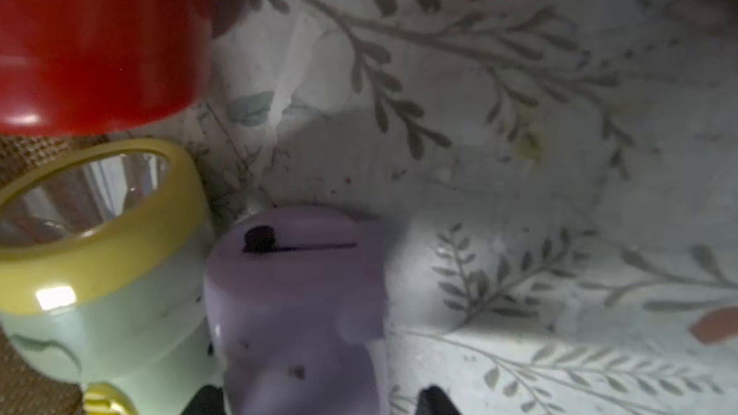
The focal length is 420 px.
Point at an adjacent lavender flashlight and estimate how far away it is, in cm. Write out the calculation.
Position in the image: (295, 280)
Edge pixels: (225, 393), (386, 377)
Span in pixels = √((386 − 225)² + (393 − 377)²) = 162 px
Actual span ≈ 3.1 cm
Depth = focal length × actual span ÷ span in pixels = 420 × 3.1 ÷ 162 = 8.0 cm
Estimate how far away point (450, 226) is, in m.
0.092
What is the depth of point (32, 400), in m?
0.112
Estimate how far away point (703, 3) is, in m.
0.062
